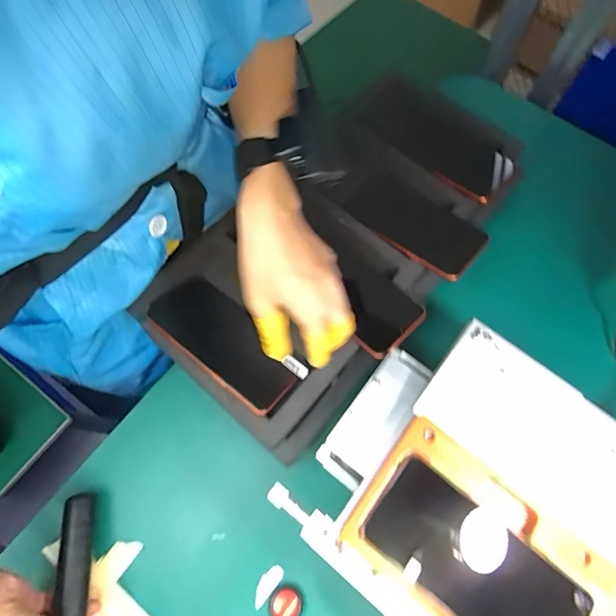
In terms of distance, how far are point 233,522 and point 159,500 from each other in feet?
0.263

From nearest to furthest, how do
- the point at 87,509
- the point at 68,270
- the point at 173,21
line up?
the point at 173,21 < the point at 68,270 < the point at 87,509

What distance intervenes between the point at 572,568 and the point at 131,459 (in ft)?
1.351

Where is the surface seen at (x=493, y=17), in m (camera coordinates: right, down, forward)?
(0.597, -0.937, 1.363)

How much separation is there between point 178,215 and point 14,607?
1.083ft

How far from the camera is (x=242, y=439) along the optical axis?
498 mm

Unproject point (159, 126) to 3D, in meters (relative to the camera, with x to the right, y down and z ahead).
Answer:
(-0.078, -0.096, 0.234)

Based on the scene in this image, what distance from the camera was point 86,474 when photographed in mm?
491

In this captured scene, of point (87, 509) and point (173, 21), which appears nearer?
point (173, 21)

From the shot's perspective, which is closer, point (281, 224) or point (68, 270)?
point (281, 224)

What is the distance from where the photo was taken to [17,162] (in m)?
0.201

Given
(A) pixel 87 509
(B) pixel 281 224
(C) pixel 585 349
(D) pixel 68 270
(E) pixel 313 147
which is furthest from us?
(C) pixel 585 349

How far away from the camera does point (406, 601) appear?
1.133ft

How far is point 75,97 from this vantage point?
7.55 inches

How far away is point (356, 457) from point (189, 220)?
10.54 inches

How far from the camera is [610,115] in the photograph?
660mm

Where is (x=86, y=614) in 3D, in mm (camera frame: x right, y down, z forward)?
(-194, 267, 427)

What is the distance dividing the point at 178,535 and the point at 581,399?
0.406 metres

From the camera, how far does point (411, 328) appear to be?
0.458m

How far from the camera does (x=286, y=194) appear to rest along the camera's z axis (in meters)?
0.339

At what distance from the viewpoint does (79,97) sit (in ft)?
0.633

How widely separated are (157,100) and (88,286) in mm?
247

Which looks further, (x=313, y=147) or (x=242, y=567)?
(x=242, y=567)
